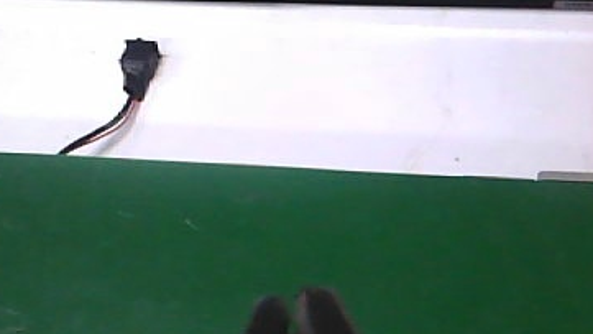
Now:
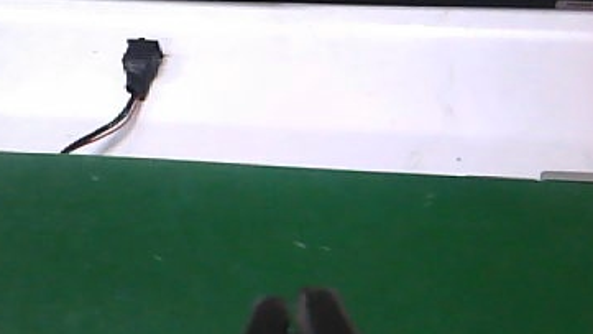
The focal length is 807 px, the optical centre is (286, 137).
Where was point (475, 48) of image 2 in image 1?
[473, 48]
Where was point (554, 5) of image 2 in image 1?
[552, 5]
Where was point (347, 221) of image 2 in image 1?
[344, 221]
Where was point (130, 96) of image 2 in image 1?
[128, 96]
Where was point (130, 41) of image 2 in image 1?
[128, 42]
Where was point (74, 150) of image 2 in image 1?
[72, 151]
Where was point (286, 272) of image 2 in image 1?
[284, 272]
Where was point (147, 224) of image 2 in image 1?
[144, 225]
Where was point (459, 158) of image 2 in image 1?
[456, 158]
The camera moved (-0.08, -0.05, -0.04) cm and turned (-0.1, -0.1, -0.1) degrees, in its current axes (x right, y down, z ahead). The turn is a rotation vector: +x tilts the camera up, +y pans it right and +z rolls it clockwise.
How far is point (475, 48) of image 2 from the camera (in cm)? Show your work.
Same point in image 1: (473, 48)
Lens distortion: small
Without the rotation = (473, 48) rotated by (0.1, 0.1, 0.1) degrees = (475, 47)
Shift in y = 47 − 48 = -1 px, too small to triangulate
Depth ≈ 49.7 cm
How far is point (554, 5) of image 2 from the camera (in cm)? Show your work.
Same point in image 1: (552, 5)
Lens distortion: small
Without the rotation = (552, 5) rotated by (0.1, 0.1, 0.1) degrees = (554, 4)
Shift in y = 4 − 5 = -1 px, too small to triangulate
Depth ≈ 51.1 cm
